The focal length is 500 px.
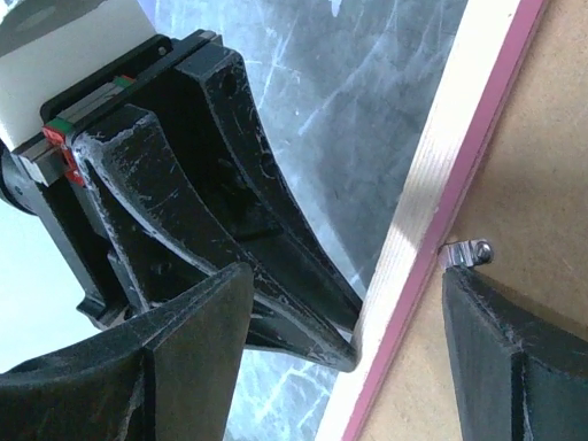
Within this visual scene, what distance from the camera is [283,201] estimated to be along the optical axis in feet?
0.607

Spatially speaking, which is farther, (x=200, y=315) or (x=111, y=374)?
(x=200, y=315)

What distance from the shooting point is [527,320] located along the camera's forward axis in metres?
0.091

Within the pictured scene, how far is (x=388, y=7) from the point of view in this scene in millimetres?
173

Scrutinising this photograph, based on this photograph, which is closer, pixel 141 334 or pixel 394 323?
pixel 141 334

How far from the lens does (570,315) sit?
0.372 ft

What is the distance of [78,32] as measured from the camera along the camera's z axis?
0.145 metres

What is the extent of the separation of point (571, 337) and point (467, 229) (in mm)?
60

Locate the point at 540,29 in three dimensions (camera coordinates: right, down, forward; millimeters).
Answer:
(58, -45, 109)

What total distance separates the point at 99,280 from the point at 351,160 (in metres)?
0.107

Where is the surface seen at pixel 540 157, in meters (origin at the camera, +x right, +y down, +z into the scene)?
(0.060, -0.015, 0.115)

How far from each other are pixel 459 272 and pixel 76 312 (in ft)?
2.186

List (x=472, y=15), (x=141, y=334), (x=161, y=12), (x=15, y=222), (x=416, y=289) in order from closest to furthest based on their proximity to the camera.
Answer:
(x=141, y=334) < (x=472, y=15) < (x=416, y=289) < (x=161, y=12) < (x=15, y=222)

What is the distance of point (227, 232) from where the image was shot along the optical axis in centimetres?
17.2

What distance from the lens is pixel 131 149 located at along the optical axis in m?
0.144

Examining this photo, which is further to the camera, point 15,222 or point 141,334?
point 15,222

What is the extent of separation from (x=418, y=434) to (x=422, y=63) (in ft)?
0.438

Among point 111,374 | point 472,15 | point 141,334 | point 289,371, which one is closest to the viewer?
point 111,374

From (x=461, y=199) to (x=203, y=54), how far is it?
94 millimetres

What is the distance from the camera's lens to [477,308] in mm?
100

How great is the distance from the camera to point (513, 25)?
0.106m

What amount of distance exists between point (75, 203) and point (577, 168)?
5.78 inches

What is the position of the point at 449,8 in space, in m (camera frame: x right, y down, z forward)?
(0.047, -0.065, 0.146)
